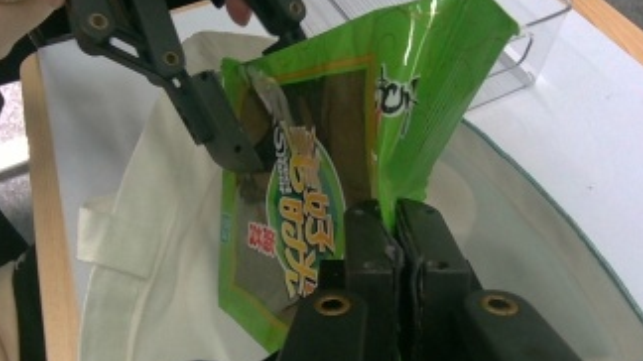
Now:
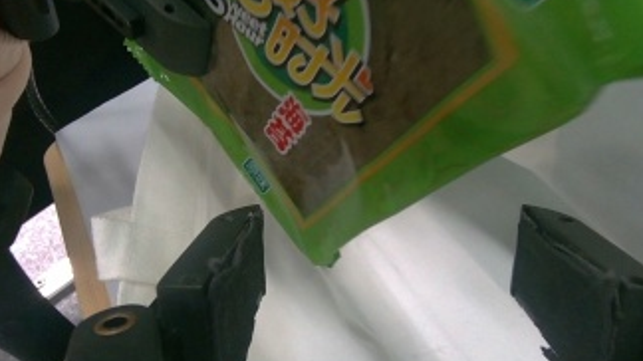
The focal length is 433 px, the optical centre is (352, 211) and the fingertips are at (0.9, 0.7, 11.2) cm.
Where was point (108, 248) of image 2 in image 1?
[88, 237]
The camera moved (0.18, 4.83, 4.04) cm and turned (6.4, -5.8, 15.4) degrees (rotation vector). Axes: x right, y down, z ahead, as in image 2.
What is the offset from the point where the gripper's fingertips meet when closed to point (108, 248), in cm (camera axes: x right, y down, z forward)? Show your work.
Match in image 1: (88, 237)
Lens distortion: small
Without the rotation = (88, 237) rotated by (-6.4, 5.8, -15.4) degrees = (161, 345)
Parallax in y = 345 - 248 = 97 px
Pixels from centre = 345 - 211 = 134 px
Depth = (focal length * move down - pixels from centre * move ahead) / parallax = (433 * 4.83 - 134 * 4.04) / 97 = (2091.39 - 541.36) / 97 = 1550.03 / 97 = 16.0 cm
Right of the camera = (x - centre x) * depth / focal length = (108 - 352) * 16.0 / 433 = -9.0 cm
Down from the camera = (y - centre y) * depth / focal length = (248 - 211) * 16.0 / 433 = 1.4 cm
From the fingertips = (right, down, depth) - fingertips = (-9.0, 1.4, 16.0) - (0.9, 0.7, 11.2) = (-9.9, 0.7, 4.8) cm
Between the fingers? no
